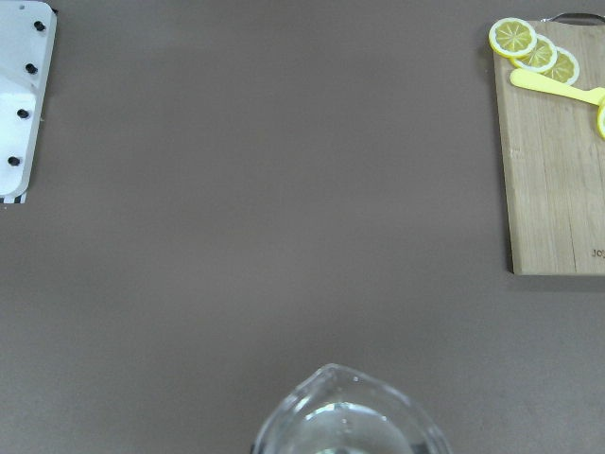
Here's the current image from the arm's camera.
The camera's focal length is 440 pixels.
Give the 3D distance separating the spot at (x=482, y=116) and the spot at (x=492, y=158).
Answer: 0.056 m.
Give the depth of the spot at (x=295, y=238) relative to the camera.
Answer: 0.513 m.
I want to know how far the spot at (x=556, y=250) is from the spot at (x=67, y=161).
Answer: 0.584 m.
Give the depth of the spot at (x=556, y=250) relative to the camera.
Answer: 0.500 m.
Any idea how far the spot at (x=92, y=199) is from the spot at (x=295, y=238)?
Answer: 0.245 m.
